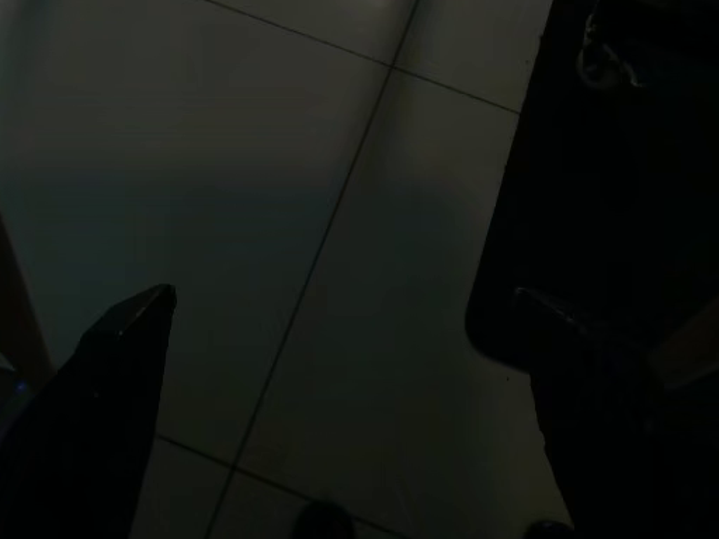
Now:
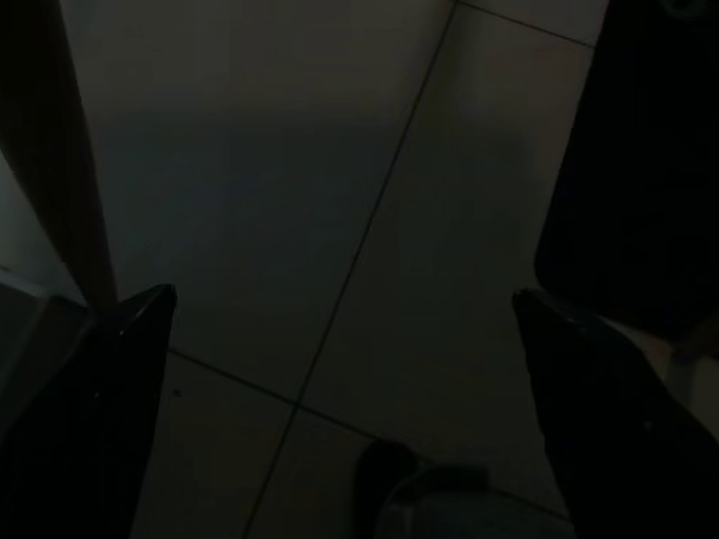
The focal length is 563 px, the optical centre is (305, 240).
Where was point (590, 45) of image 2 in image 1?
[516, 111]
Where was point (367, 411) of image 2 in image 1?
[303, 473]
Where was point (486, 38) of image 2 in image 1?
[419, 103]
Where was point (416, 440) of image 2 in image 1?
[351, 500]
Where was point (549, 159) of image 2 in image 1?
[479, 220]
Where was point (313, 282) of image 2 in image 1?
[251, 343]
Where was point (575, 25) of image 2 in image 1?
[501, 92]
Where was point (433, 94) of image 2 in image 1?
[369, 157]
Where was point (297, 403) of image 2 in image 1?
[233, 466]
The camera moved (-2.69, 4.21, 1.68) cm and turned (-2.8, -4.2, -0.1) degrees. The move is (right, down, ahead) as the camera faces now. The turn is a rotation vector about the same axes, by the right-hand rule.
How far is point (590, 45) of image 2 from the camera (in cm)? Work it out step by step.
Same point in image 1: (516, 111)
Lens distortion: small
Without the rotation = (516, 111) rotated by (2.8, 4.2, 0.1) degrees = (568, 78)
Parallax in y = 78 - 45 = 33 px
Pixels from centre = 78 - 240 = -162 px
Depth = (focal length · move down - pixels from centre · move ahead) / parallax = (563 · 4.21 - (-162) · 1.68) / 33 = (2370.23 - (-272.16)) / 33 = 2642.39 / 33 = 80.1 cm
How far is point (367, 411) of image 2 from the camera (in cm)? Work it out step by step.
Same point in image 1: (303, 473)
Lens distortion: small
Without the rotation = (303, 473) rotated by (2.8, 4.2, 0.1) degrees = (344, 442)
Parallax in y = 442 - 411 = 31 px
Pixels from centre = 442 - 240 = 202 px
Depth = (focal length · move down - pixels from centre · move ahead) / parallax = (563 · 4.21 - 202 · 1.68) / 31 = (2370.23 - 339.36) / 31 = 2030.87 / 31 = 65.5 cm
